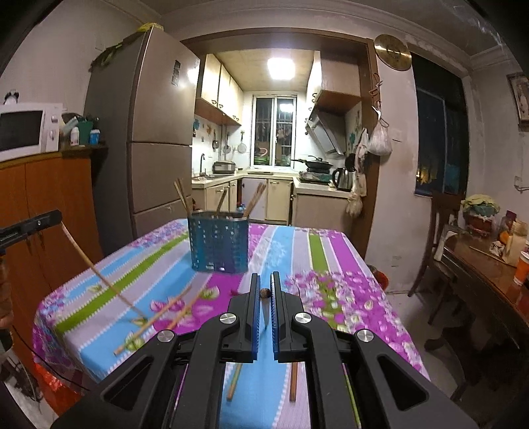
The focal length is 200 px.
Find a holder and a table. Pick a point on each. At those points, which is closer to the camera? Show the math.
Holder: pixel (218, 246), depth ~ 46.2 cm
Table: pixel (291, 244), depth ~ 67.5 cm
Compare the depths: 46.2 < 67.5
Closer: holder
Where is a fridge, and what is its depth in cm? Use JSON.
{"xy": [155, 148], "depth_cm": 91.6}
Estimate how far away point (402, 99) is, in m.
1.048
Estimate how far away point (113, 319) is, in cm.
27.5
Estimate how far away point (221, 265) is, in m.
0.477
